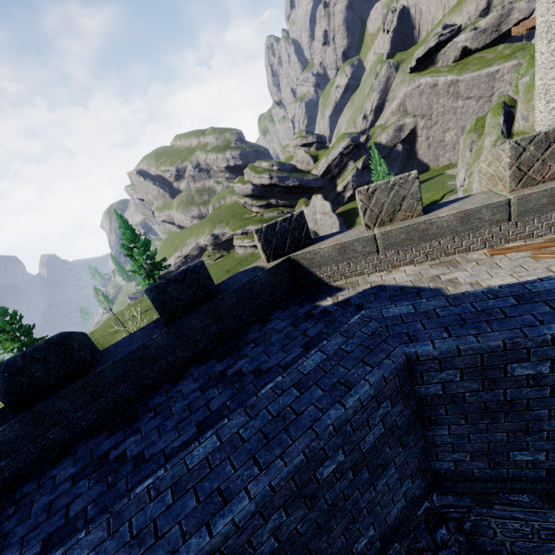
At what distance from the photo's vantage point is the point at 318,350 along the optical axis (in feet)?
12.0

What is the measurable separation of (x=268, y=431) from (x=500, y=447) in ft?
10.1

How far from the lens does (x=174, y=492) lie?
8.53 feet

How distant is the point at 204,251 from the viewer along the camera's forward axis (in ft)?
217

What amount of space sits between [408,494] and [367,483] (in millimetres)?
1083

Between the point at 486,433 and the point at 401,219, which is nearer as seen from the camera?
the point at 486,433

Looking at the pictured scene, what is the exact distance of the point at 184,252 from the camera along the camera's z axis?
6556 centimetres

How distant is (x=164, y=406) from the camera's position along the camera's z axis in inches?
211

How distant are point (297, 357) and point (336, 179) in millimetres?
61399

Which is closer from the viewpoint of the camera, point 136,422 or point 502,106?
point 136,422

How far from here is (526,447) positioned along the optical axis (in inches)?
136

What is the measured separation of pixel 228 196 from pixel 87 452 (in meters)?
70.5

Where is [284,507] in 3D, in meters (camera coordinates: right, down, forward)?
(0.07, 2.10, 2.54)

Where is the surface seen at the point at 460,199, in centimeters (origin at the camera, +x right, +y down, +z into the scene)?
(431, -183, 655)

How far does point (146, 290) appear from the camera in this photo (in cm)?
569

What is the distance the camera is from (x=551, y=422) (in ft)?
10.5

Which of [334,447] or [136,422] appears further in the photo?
[136,422]

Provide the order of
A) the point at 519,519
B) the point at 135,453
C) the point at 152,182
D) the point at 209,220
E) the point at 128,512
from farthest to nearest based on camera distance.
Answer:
1. the point at 152,182
2. the point at 209,220
3. the point at 519,519
4. the point at 135,453
5. the point at 128,512

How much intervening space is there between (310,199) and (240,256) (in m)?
19.7

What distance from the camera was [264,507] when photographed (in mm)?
2400

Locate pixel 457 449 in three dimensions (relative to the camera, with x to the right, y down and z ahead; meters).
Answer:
(2.40, 2.29, 3.70)

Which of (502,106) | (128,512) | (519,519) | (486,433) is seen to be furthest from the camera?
(502,106)

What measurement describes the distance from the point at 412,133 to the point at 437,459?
72610 mm
